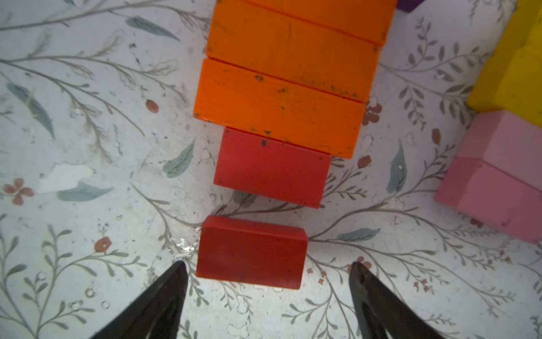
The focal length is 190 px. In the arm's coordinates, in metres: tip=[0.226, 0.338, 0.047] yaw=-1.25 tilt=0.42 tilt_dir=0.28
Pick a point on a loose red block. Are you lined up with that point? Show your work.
Loose red block: pixel (252, 252)
Going straight down, the gripper lands at: (269, 260)
Gap right in the picture ≈ -0.010 m
Gap up in the picture ≈ 0.005 m
Picture right, in the arm's axes = (cos(yaw), sin(yaw)) = (cos(-1.25), sin(-1.25)) = (0.315, -0.949)
Picture up, in the arm's axes = (-sin(yaw), cos(yaw)) = (0.949, 0.315)
Move = gap right * picture right + gap up * picture up = -0.010 * (0.315, -0.949) + 0.005 * (0.949, 0.315) = (0.002, 0.011) m
Target = tip + move = (0.226, 0.338) + (0.002, 0.011) = (0.228, 0.349) m
Distance to move = sqrt(0.002^2 + 0.011^2) = 0.011 m
Lined up (within 0.02 m)? 0.011 < 0.02, so yes
